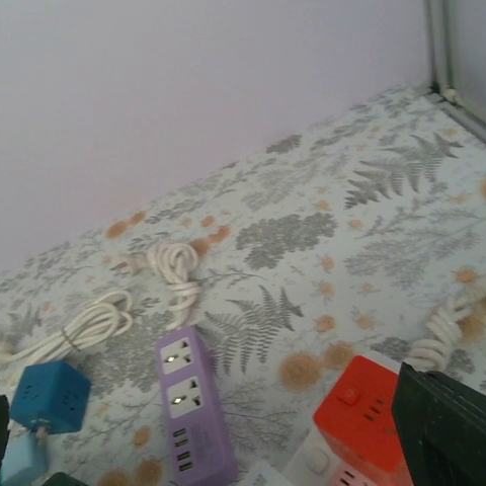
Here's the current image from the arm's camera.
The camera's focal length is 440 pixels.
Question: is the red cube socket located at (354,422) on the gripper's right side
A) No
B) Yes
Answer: B

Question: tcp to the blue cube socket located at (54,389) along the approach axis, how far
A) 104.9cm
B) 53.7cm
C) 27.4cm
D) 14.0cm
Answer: C

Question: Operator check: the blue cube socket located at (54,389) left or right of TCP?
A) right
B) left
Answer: B

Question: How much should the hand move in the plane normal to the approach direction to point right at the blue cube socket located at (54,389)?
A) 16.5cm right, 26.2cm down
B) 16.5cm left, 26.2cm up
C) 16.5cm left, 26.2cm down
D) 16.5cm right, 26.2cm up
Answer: C

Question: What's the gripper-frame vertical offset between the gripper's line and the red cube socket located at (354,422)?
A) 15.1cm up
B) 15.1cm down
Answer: B

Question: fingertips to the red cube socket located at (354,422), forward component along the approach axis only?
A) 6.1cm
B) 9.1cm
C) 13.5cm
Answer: C

